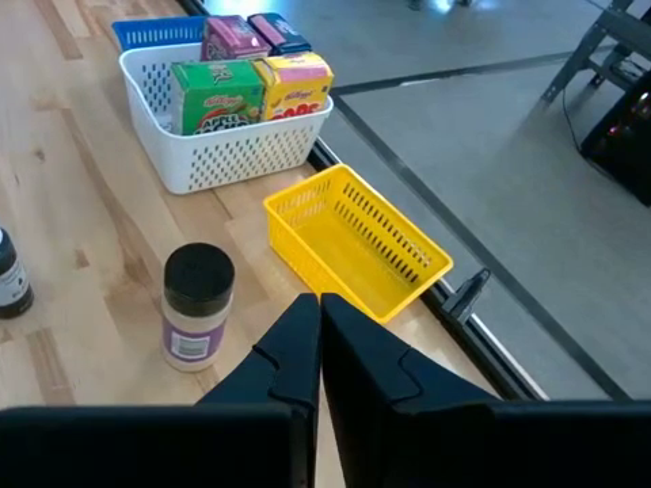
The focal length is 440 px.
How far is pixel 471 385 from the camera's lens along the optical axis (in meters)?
0.07

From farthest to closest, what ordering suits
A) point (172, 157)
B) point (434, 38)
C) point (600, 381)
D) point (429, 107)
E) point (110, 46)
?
point (434, 38) → point (429, 107) → point (600, 381) → point (110, 46) → point (172, 157)

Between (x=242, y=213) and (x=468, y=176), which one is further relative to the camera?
(x=468, y=176)

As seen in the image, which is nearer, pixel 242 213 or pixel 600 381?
pixel 242 213

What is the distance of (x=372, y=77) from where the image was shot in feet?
7.69

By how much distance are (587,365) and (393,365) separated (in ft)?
5.72

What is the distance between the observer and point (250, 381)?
0.06m

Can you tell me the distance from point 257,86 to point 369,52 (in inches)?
92.55

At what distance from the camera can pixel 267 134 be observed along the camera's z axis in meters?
0.43

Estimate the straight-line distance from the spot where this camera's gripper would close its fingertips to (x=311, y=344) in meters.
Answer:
0.03

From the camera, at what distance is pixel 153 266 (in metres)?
0.39

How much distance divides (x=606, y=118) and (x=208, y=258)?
99.38 inches

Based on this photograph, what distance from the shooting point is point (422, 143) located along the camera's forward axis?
2097 millimetres

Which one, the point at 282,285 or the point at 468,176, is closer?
the point at 282,285

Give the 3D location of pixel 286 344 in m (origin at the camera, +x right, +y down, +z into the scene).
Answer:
(-0.007, 0.018, 0.076)

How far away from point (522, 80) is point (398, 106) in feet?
3.40

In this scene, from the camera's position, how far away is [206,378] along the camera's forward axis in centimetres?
34.0

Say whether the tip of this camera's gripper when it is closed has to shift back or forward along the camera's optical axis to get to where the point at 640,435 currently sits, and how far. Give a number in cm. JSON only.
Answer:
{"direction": "back", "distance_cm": 7.1}

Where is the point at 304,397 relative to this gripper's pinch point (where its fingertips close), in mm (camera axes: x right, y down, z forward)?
(-3, 2, -50)

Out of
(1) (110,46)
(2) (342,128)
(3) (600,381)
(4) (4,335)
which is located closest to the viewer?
(4) (4,335)

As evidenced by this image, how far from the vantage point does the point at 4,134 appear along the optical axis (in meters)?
0.43

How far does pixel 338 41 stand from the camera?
251.0cm

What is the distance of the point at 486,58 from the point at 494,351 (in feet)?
9.37

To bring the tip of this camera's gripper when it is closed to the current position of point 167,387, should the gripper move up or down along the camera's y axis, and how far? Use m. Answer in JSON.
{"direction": "down", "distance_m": 0.091}

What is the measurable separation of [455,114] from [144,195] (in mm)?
2163

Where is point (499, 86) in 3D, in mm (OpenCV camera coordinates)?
(1002, -916, 2650)

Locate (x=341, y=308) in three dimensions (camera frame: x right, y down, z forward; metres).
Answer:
(0.003, 0.014, 0.096)
